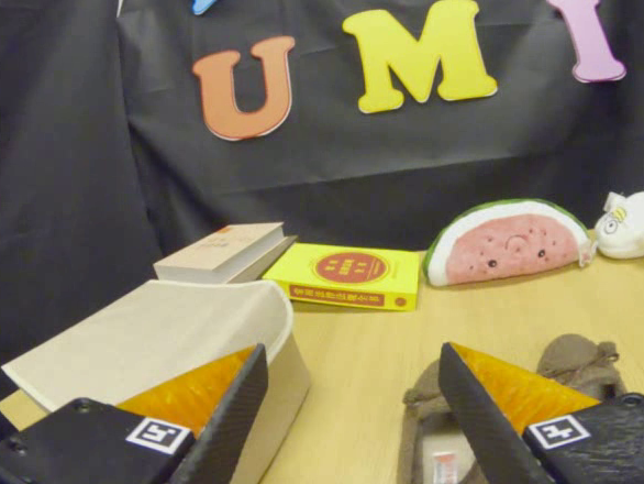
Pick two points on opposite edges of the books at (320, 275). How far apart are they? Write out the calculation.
Actual size ≈ 25.7 cm
Edges: (266, 271), (419, 283)
Apparent size = √((419 − 266)² + (283 − 271)²) = 153 px
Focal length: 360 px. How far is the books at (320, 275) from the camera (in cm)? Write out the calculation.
Distance = focal length × actual size ÷ apparent size = 360 × 25.7 ÷ 153 = 60.5 cm
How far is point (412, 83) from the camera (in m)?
0.852
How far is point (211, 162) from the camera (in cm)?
98.9
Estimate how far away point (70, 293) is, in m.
0.698
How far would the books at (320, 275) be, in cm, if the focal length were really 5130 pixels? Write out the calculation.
Distance = focal length × actual size ÷ apparent size = 5130 × 25.7 ÷ 153 = 861.7 cm
